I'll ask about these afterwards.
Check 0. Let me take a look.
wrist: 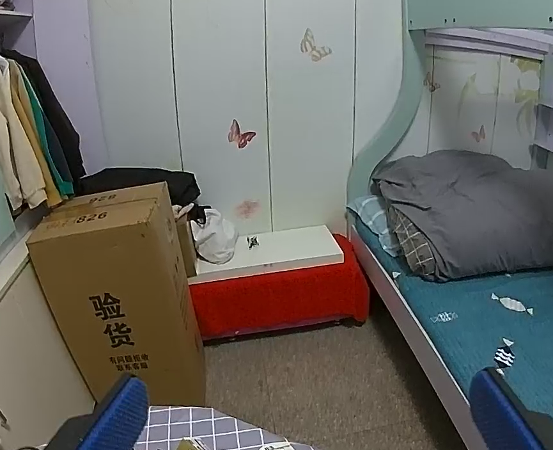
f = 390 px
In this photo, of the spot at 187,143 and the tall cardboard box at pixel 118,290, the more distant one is the spot at 187,143.
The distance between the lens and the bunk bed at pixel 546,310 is 44.5 inches.
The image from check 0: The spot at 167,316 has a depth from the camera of 47.8 inches.
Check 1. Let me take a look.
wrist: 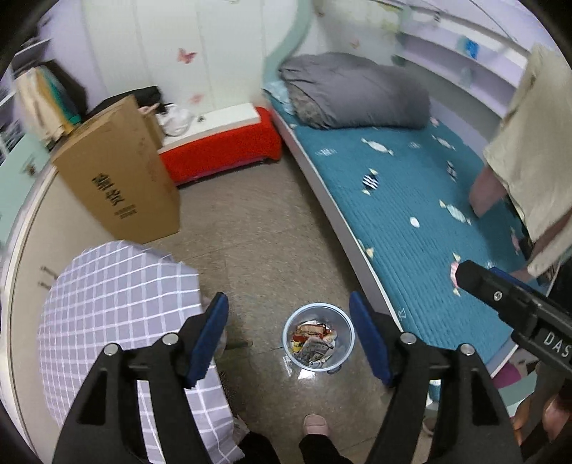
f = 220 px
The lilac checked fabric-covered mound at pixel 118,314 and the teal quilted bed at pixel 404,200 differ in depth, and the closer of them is the lilac checked fabric-covered mound.
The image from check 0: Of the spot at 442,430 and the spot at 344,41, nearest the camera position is the spot at 442,430.
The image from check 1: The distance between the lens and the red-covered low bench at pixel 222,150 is 50.5 inches.
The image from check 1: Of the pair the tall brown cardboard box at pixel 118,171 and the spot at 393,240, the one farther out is the tall brown cardboard box at pixel 118,171.
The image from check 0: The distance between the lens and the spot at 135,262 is 43.9 inches.
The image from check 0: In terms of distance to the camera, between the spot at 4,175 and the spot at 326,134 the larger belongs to the spot at 326,134.
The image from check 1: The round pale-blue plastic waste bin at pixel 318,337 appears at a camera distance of 31.7 inches.
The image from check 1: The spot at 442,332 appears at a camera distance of 19.2 inches.
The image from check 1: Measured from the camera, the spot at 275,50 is 42.3 inches away.
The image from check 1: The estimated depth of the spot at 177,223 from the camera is 49.0 inches.
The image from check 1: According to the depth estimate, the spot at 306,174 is 41.6 inches from the camera.
